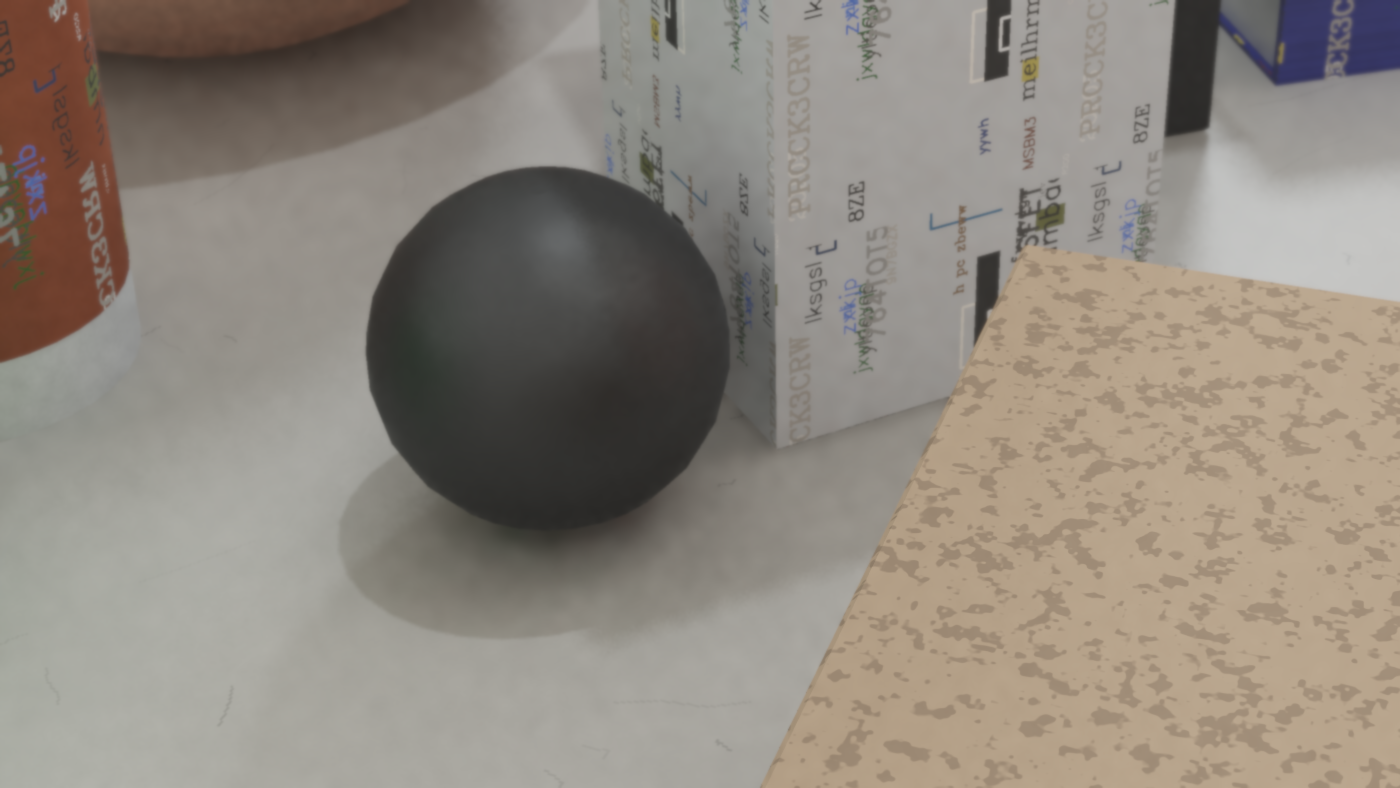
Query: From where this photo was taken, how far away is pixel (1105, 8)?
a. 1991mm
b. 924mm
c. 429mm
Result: c. 429mm
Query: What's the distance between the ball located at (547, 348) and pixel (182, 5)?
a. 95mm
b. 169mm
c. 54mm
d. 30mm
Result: b. 169mm
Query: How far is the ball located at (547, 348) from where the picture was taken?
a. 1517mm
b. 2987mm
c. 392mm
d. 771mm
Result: c. 392mm
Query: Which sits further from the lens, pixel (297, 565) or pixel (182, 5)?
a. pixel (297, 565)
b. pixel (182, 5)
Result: b. pixel (182, 5)
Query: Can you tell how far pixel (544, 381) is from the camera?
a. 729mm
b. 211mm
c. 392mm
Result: c. 392mm
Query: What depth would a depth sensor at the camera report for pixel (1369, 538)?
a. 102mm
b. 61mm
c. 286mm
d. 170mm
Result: c. 286mm
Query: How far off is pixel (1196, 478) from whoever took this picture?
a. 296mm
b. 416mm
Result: a. 296mm
